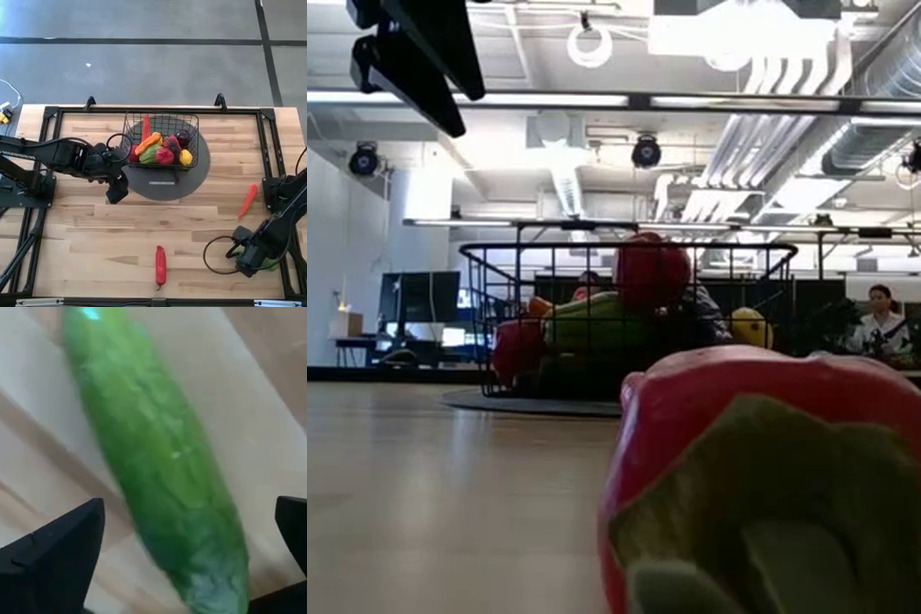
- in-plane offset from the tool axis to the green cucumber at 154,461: left 15 mm; up 21 mm
